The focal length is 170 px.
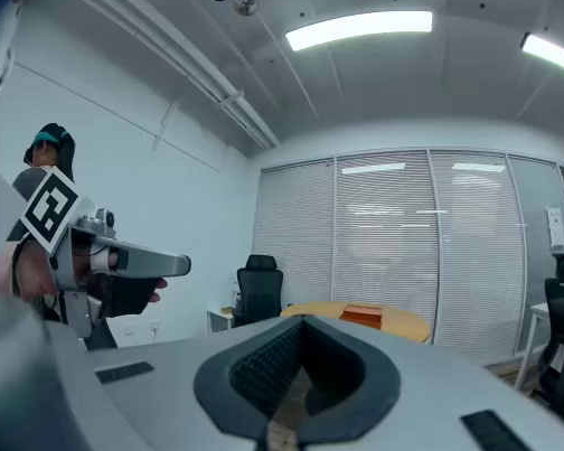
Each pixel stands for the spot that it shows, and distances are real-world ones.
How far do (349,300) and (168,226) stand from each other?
198.9cm

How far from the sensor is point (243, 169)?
8.310 feet

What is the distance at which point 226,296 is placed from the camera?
2098mm

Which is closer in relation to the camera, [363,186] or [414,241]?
[414,241]

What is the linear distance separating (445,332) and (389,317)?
0.93 meters

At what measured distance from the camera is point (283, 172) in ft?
7.52

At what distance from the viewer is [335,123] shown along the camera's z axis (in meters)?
2.06

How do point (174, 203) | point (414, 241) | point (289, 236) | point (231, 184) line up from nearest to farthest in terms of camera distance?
1. point (414, 241)
2. point (174, 203)
3. point (289, 236)
4. point (231, 184)

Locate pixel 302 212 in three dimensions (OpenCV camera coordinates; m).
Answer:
(0.248, -0.165, 2.034)

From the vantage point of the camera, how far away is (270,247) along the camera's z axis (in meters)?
2.15

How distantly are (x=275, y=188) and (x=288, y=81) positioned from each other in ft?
5.65

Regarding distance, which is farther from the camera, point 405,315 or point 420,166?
point 420,166

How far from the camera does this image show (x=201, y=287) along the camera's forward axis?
5.972 feet

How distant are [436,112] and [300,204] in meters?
2.21

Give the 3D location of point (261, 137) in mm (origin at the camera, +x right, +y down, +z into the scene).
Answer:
(-324, -1281, 2341)

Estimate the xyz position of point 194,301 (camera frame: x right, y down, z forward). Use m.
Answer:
(-0.997, 0.824, 1.714)

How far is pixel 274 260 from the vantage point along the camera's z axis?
1.95 metres

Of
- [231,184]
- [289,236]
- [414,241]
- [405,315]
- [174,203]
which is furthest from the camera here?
[231,184]

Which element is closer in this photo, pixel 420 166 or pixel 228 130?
pixel 420 166

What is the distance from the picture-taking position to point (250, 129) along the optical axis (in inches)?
84.74

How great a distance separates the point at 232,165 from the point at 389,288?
2496mm

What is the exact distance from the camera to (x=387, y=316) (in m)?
0.96

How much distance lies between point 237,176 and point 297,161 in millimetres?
885
